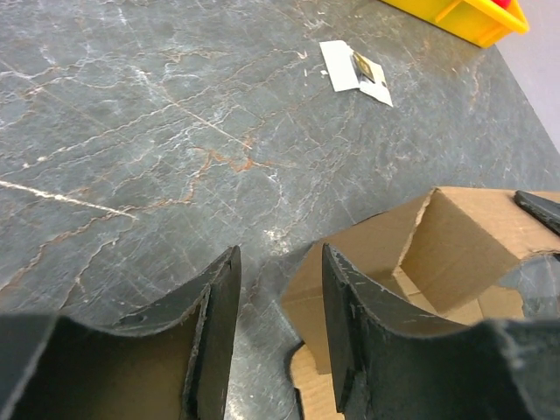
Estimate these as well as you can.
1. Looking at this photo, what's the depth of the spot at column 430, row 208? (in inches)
around 6.4 inches
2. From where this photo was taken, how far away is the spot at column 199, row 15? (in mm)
around 244 millimeters
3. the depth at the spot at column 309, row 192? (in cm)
around 24.6 centimeters
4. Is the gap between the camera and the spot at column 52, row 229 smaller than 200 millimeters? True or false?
true
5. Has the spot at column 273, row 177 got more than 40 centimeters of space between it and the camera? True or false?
false
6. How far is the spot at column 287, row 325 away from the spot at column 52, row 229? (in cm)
around 13.1 centimeters
